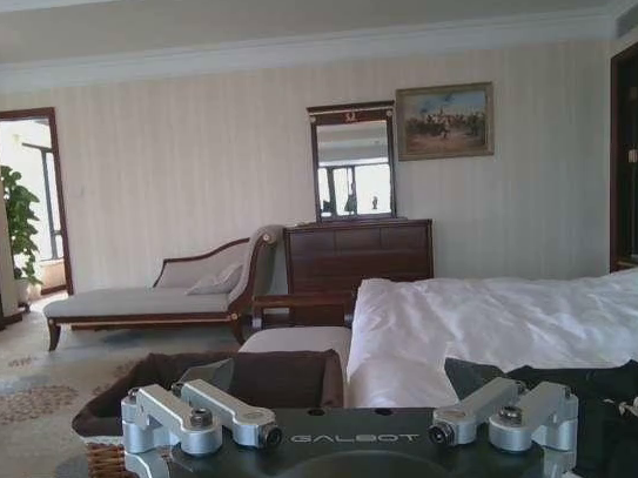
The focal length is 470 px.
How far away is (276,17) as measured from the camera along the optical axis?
353.1cm

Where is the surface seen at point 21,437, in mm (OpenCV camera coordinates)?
(-1334, 892, 2005)

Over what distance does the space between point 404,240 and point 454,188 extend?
0.764 meters

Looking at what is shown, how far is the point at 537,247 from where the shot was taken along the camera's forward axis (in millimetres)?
3894

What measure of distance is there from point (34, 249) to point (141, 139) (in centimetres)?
219.7

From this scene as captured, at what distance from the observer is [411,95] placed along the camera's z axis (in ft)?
12.779

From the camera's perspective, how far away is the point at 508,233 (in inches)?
153.75

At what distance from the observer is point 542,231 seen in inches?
153.04

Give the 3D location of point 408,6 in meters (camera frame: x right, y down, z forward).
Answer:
(0.662, -1.725, 3.515)

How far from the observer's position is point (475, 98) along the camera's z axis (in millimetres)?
3867

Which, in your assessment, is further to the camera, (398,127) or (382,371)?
(398,127)

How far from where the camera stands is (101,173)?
13.417 ft

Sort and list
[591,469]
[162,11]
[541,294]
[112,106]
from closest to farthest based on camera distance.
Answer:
[591,469] → [541,294] → [162,11] → [112,106]

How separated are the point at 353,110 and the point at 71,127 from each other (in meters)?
2.474

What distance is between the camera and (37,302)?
17.141ft

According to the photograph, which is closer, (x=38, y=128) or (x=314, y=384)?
(x=314, y=384)

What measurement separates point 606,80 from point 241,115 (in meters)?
3.010

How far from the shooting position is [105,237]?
13.474ft

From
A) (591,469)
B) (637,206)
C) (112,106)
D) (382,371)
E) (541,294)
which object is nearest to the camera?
(591,469)

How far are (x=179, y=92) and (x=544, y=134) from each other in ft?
10.139

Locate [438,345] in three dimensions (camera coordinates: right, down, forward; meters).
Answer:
(0.280, 0.252, 1.075)

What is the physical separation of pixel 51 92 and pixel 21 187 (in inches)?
58.87

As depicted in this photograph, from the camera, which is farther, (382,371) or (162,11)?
(162,11)
